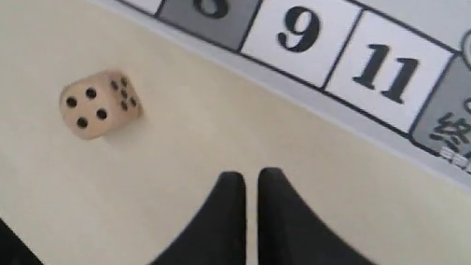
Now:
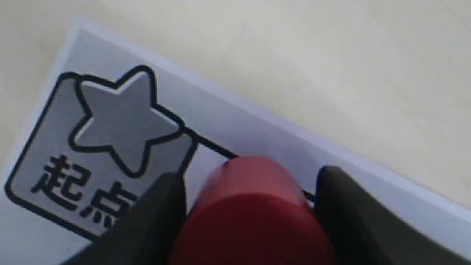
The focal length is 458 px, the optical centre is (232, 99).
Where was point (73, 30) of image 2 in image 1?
out of view
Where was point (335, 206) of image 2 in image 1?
on the gripper
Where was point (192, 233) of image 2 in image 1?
moved
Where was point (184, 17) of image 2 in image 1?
out of view
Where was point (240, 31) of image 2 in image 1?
out of view
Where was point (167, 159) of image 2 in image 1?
out of view
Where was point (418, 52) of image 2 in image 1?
out of view
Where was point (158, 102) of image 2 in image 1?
out of view
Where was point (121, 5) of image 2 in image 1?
out of view
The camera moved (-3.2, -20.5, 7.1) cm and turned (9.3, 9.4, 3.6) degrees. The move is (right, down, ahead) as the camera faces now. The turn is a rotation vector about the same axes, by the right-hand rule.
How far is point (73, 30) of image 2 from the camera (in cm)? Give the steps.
Match in image 1: out of view, so can't triangulate
Depth ≈ 15.7 cm
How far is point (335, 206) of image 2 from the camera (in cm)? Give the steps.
Match in image 1: it moves with the camera, so can't triangulate
Depth ≈ 9.8 cm
